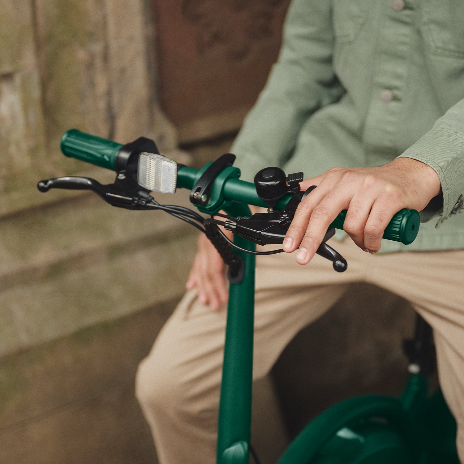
- Determine whether the green handlebar grip seen at (395, 226) is wider than 2 in.
- No
